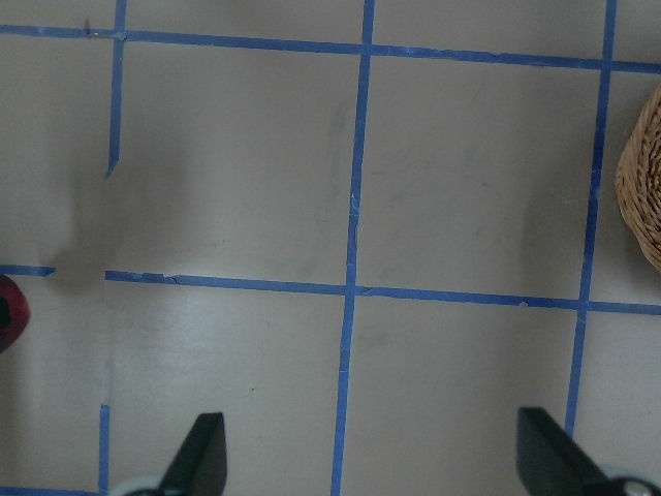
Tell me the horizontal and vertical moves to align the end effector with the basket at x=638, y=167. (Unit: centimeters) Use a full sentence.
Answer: Centering the claw on the basket means moving it 24.5 centimetres right and 9.8 centimetres up.
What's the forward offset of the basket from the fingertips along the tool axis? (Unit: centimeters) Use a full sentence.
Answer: Looking down the gripper's axis, the fingertips are behind the basket by 25.6 centimetres.
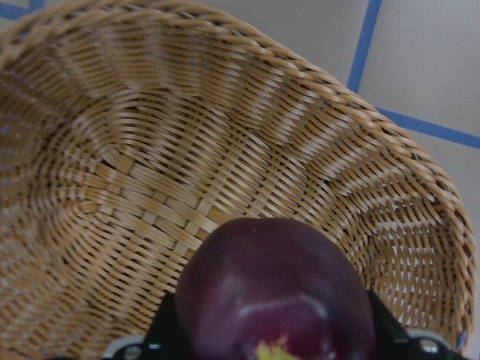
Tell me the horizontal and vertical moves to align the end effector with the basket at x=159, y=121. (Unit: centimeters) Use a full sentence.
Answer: Centering the claw on the basket means moving it 6.9 centimetres left and 8.8 centimetres up.
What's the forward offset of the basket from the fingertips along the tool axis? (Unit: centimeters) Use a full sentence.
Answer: Looking down the gripper's axis, the fingertips are behind the basket by 9.1 centimetres.
